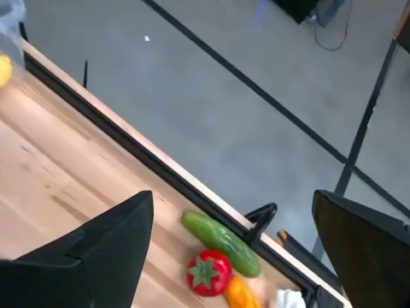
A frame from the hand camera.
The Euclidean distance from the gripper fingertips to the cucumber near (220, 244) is 14.6 inches.
